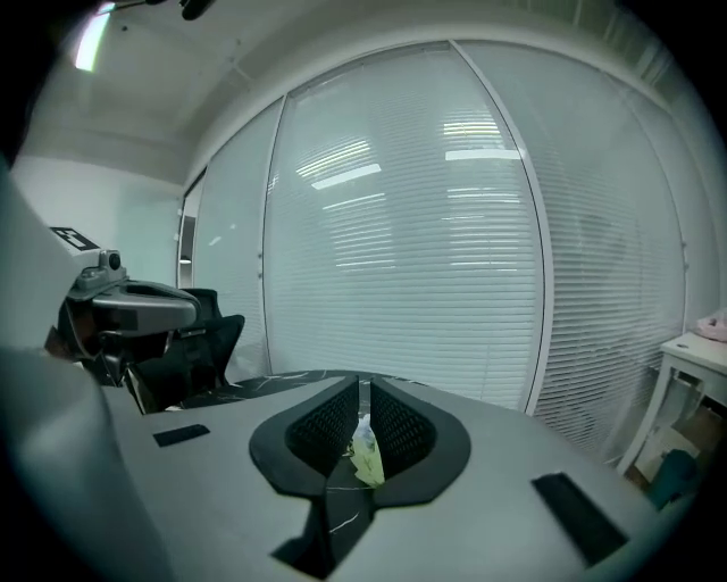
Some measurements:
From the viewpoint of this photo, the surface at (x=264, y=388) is 41.3 cm away.
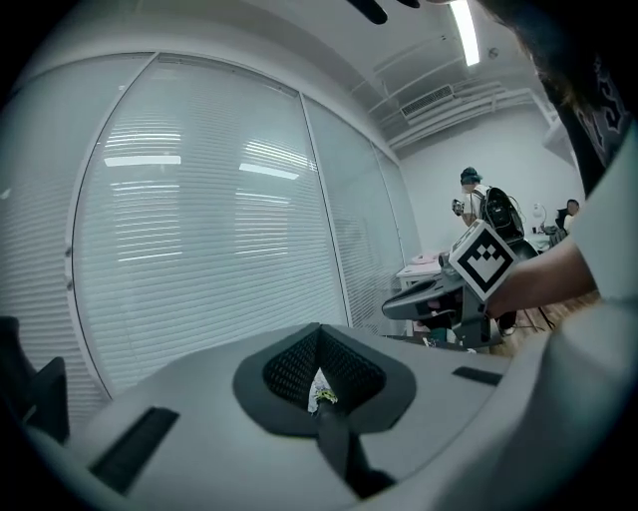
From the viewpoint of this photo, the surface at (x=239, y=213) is 50.9 cm away.
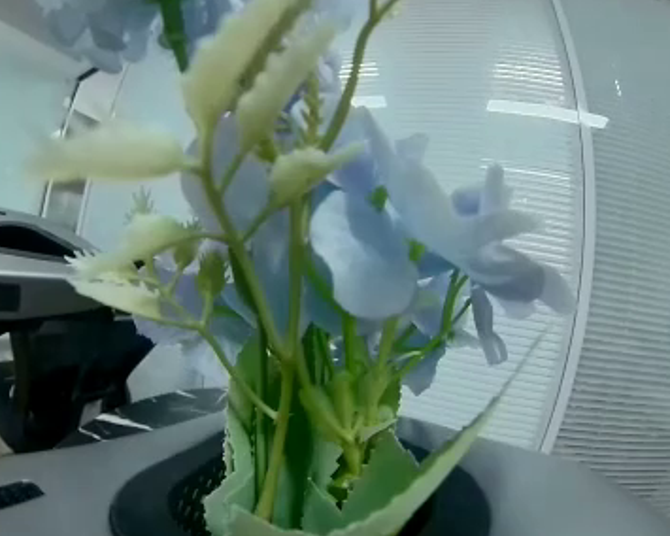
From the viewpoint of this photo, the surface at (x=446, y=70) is 73.6 cm away.
